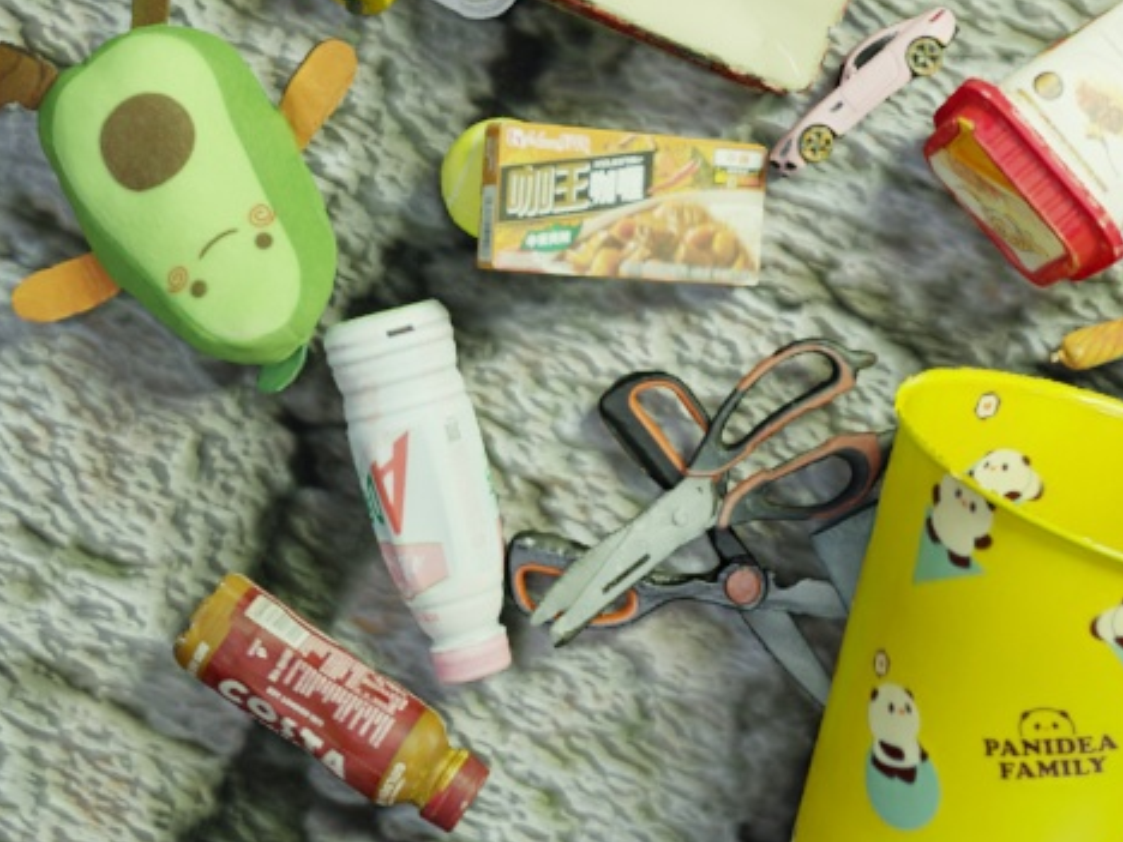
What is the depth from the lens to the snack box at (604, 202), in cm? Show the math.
Edges: (480, 194), (763, 218)
Real span across the line of sight: about 14.7 cm
Span in the image = sqrt((763 - 480)^2 + (218 - 194)^2) = 284 px
Focal length: about 2200 px
Distance from the camera = focal length * real span / span in the image = 2200 * 14.7 / 284 = 113.9 cm
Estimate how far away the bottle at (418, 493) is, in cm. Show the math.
Edges: (377, 311), (477, 680)
Real span across the line of sight: about 20.1 cm
Span in the image = sqrt((477 - 377)^2 + (680 - 311)^2) = 382 px
Distance from the camera = focal length * real span / span in the image = 2200 * 20.1 / 382 = 115.8 cm
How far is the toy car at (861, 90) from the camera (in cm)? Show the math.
Edges: (766, 163), (953, 14)
Real span across the line of sight: about 12.5 cm
Span in the image = sqrt((953 - 766)^2 + (163 - 14)^2) = 239 px
Distance from the camera = focal length * real span / span in the image = 2200 * 12.5 / 239 = 115.1 cm
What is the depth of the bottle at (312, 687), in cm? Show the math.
Edges: (196, 608), (472, 801)
Real span across the line of sight: about 17.7 cm
Span in the image = sqrt((472 - 196)^2 + (801 - 608)^2) = 337 px
Distance from the camera = focal length * real span / span in the image = 2200 * 17.7 / 337 = 115.5 cm
